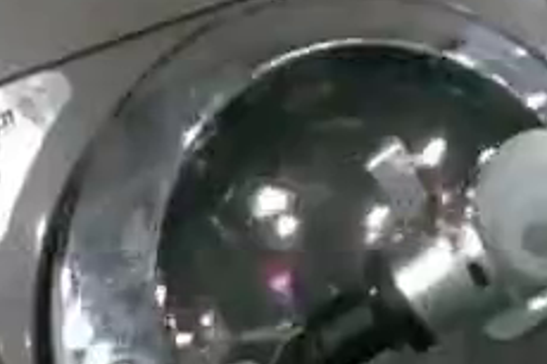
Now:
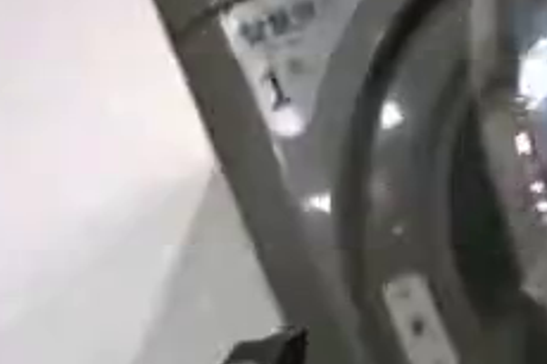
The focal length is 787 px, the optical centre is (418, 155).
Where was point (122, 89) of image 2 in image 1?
out of view
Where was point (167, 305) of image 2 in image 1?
out of view
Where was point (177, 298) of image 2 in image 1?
out of view
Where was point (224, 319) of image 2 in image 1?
out of view
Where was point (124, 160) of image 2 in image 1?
out of view
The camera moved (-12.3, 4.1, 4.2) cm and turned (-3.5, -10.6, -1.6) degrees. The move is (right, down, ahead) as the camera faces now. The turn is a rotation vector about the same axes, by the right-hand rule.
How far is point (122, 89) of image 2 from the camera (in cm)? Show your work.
In image 1: out of view, so can't triangulate
Depth by eye ~ 150.4 cm
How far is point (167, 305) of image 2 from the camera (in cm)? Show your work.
In image 1: out of view, so can't triangulate
Depth by eye ~ 140.9 cm
